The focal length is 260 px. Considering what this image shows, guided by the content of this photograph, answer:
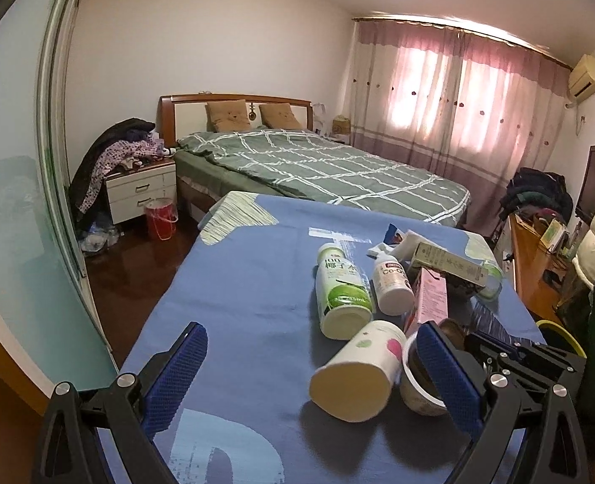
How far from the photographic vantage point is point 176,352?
8.1 cm

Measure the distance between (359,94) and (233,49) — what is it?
6.234 ft

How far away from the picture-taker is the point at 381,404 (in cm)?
16.2

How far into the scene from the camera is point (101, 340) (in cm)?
82.1

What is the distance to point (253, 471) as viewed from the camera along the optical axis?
5.54 inches

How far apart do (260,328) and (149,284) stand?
1392 mm

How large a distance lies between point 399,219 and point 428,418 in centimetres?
42.2

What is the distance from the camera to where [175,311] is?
0.909ft

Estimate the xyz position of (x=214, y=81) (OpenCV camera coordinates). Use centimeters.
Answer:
(-81.9, -156.5, 207.9)

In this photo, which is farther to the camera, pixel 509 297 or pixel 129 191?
pixel 129 191

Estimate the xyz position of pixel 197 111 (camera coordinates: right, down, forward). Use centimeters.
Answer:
(-92.5, -119.7, 203.6)

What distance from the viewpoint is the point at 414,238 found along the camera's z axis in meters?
0.35

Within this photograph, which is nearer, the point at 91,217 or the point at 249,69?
the point at 91,217

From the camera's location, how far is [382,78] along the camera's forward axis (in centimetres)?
285.7

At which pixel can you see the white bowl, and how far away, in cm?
[416,391], 16.4 cm

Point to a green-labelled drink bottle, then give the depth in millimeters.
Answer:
(341,295), 260 millimeters

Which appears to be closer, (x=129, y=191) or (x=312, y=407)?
(x=312, y=407)

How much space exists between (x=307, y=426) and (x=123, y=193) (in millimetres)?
1949

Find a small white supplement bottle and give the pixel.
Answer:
[391, 284]

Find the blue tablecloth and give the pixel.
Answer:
(243,297)

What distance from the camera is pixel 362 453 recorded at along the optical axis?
16.0cm

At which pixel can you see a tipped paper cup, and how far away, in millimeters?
[359, 377], 166 millimeters

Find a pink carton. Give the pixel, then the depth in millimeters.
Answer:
[430,299], 271 millimeters
